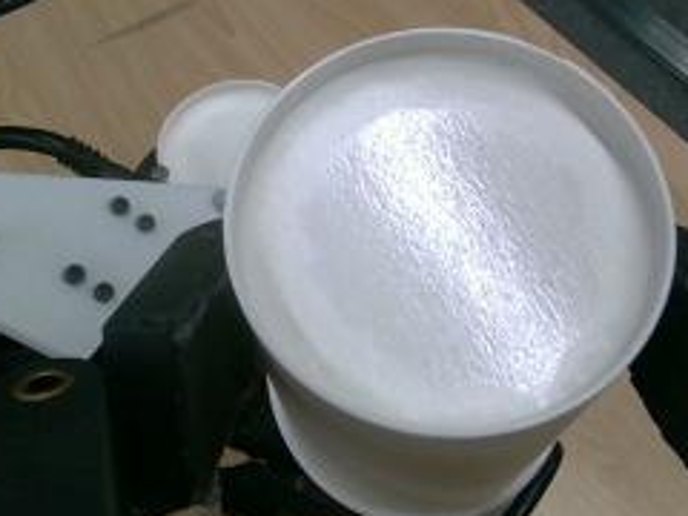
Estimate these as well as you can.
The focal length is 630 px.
Q: Which is closest to the camera between pixel (139, 93) and pixel (557, 230)?
(A) pixel (557, 230)
(B) pixel (139, 93)
A: (A)
Q: Please report the distance between the lens and pixel (130, 104).
(A) 8.2 inches
(B) 3.8 inches
(C) 17.3 inches
(D) 36.8 inches
A: (C)
Q: Tell me the distance from the camera to pixel (557, 302).
(A) 3.0 inches
(B) 5.3 inches
(C) 1.7 inches
A: (A)
Q: Find the depth of pixel (399, 331).
(A) 4.6 inches
(B) 3.0 inches
A: (B)
Q: How much is the distance from pixel (130, 104) to pixel (557, 302)?
(A) 28.2 inches
(B) 16.5 inches
A: (B)
Q: What's the camera depth reading for pixel (589, 101)?
(A) 9.8 inches
(B) 5.7 inches
(C) 3.3 inches
A: (C)
Q: Estimate the real-world distance between pixel (139, 93) and pixel (557, 230).
(A) 23.7 inches
(B) 16.5 inches
(C) 11.5 inches
A: (B)
